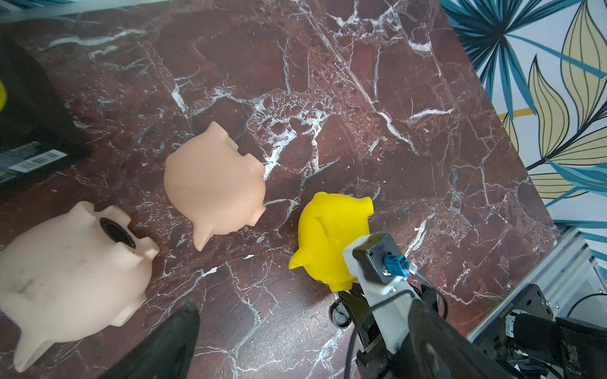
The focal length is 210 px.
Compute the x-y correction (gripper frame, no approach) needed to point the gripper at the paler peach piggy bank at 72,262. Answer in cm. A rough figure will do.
left 20 centimeters; down 5 centimeters
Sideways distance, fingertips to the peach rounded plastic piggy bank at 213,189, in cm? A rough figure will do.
left 9 centimeters
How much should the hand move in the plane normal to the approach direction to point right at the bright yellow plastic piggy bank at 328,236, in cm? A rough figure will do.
right 3 centimeters; down 8 centimeters
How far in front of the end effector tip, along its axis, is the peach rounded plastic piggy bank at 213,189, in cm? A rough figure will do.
approximately 13 centimeters
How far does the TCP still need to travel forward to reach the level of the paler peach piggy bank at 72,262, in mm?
approximately 74 millimeters
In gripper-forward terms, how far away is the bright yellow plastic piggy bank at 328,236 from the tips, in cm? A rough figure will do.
approximately 14 centimeters
